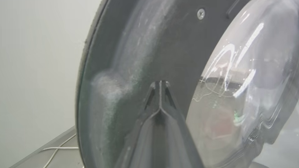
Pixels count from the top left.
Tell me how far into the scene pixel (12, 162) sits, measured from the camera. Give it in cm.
approximately 75.3 centimetres

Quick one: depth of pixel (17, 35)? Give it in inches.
approximately 22.9 inches

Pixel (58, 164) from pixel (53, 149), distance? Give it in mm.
approximately 114 millimetres

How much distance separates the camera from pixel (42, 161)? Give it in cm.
approximately 76.9 centimetres

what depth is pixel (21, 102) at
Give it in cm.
approximately 68.2 centimetres

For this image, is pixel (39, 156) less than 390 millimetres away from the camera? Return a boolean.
false

